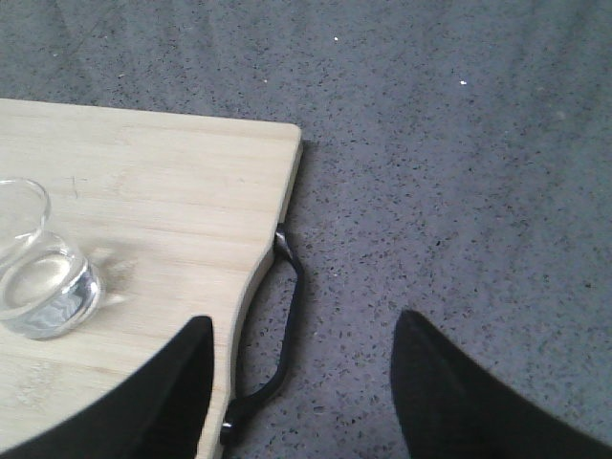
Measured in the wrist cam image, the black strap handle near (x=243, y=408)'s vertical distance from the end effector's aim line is 7 cm down.
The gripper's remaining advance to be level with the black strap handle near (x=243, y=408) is 6 cm.
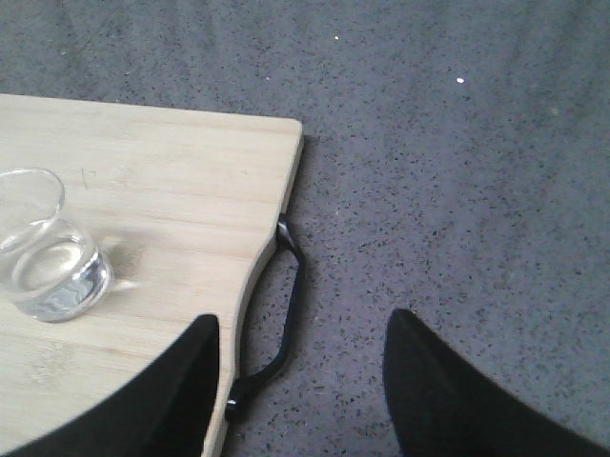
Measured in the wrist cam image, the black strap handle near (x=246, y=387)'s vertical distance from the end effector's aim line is 7 cm down.
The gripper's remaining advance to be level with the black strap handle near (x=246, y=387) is 7 cm.
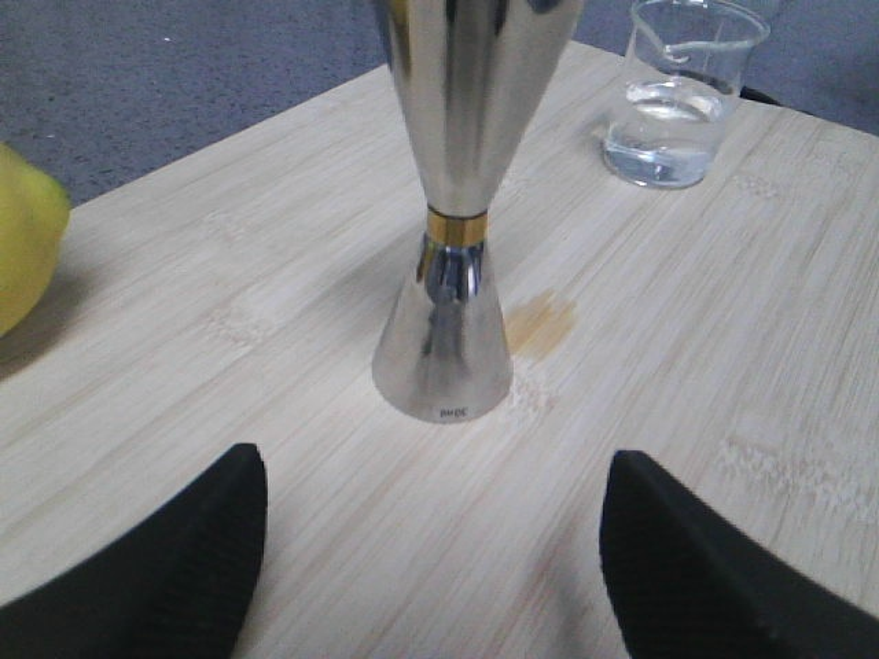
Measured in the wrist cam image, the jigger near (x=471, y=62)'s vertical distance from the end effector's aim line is 7 cm up.
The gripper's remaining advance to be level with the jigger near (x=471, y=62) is 3 cm.
